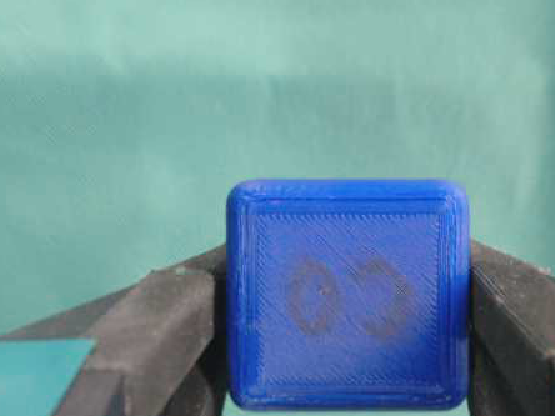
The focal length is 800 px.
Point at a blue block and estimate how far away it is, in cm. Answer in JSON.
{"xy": [348, 271], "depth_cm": 13.0}
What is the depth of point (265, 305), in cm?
13.0
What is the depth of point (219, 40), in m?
0.28
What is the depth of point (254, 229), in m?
0.13
